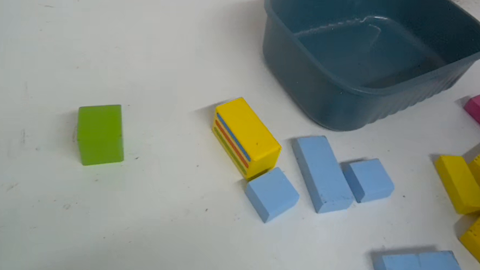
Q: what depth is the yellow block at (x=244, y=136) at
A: roughly 11.3 inches
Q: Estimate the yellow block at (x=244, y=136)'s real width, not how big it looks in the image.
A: roughly 1.5 inches
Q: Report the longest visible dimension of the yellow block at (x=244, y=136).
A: roughly 2.5 inches
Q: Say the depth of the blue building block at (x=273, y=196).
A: roughly 10.8 inches
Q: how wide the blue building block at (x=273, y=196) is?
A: roughly 1.3 inches
